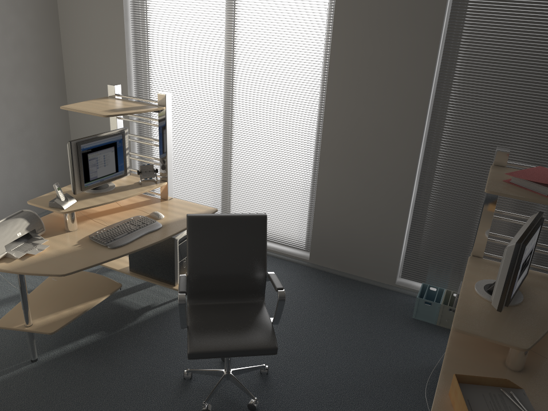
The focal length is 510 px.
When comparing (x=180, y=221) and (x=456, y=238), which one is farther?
(x=456, y=238)

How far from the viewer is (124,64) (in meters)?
4.81

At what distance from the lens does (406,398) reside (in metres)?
3.19

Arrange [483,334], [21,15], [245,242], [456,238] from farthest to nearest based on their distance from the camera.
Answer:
1. [21,15]
2. [456,238]
3. [245,242]
4. [483,334]

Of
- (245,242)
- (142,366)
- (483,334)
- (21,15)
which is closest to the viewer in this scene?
(483,334)

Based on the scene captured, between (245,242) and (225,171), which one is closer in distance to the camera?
(245,242)

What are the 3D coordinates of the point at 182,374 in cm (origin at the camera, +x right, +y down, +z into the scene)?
(-59, 109, 327)

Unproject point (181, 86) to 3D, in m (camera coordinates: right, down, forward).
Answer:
(-0.86, -1.10, 4.72)

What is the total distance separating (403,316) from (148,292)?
206 centimetres

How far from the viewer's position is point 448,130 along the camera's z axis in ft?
12.5

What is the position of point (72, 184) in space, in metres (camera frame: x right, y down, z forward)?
(-1.37, -0.14, 3.47)

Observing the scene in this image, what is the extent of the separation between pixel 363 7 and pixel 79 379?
3.20m

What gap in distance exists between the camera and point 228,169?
4.79 metres

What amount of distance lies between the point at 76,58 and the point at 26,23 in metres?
0.53

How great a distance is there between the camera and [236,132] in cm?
461

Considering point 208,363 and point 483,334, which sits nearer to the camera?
point 483,334

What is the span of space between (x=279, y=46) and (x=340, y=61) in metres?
0.56

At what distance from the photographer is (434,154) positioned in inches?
154

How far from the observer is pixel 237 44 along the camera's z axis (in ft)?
14.6

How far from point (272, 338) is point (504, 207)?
7.07 feet

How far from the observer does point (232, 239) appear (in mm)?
3065

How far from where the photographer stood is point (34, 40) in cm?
477

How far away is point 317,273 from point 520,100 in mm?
2141
